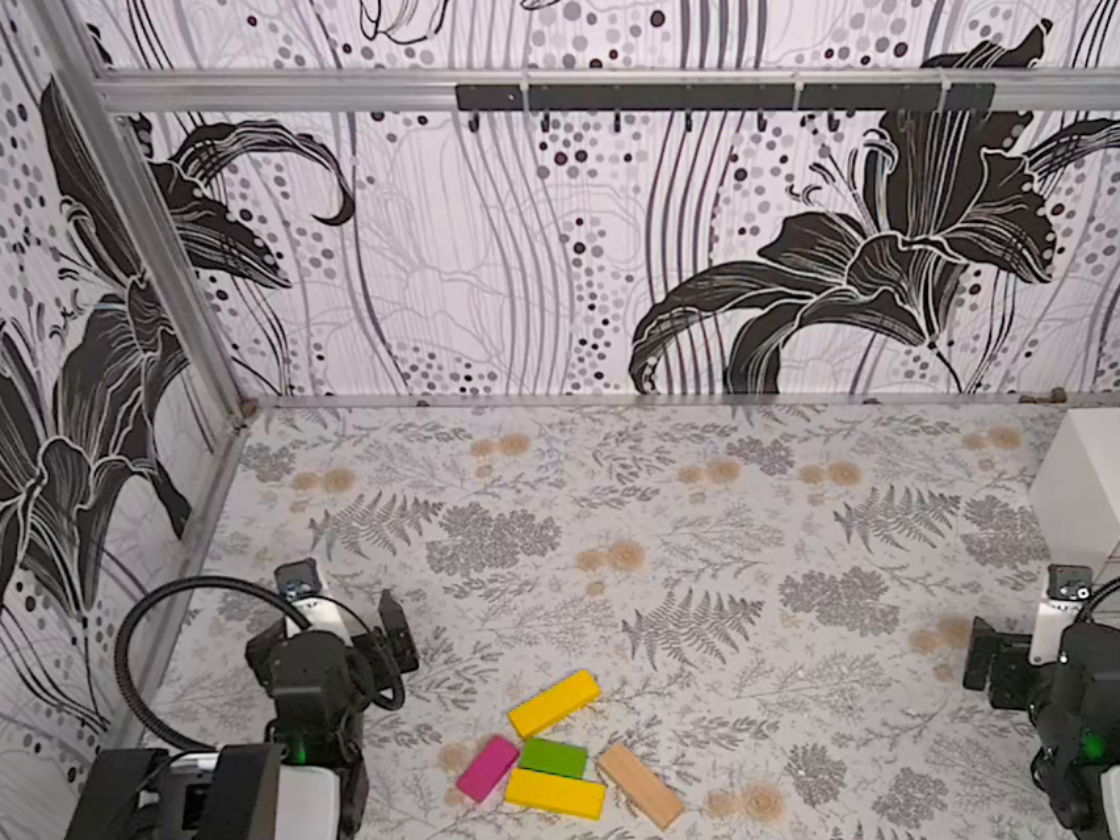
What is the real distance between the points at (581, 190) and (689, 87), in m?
0.181
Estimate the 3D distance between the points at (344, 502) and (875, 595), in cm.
62.1
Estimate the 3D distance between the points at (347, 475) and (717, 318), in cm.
49.3
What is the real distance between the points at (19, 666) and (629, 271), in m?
0.738
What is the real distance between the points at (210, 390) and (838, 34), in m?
0.847
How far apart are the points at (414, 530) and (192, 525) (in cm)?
29.8
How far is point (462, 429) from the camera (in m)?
1.209
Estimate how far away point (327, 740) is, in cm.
73.6
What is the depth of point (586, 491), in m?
1.150
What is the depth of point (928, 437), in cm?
119.8
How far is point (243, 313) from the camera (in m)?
1.171
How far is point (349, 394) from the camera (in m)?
1.271
